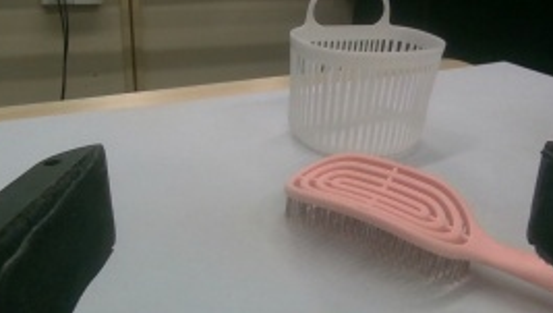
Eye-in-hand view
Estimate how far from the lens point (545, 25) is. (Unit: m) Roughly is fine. 1.19 meters
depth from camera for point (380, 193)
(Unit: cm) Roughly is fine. 28 centimeters
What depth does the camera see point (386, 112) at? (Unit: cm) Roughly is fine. 36 centimeters
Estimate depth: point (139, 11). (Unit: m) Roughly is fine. 1.46 meters
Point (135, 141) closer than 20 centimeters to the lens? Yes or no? no
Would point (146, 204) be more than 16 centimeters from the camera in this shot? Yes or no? yes
